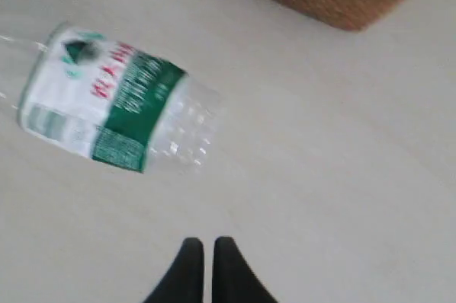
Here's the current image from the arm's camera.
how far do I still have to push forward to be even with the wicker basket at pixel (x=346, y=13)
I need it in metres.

0.227

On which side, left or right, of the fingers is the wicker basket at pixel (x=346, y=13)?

right

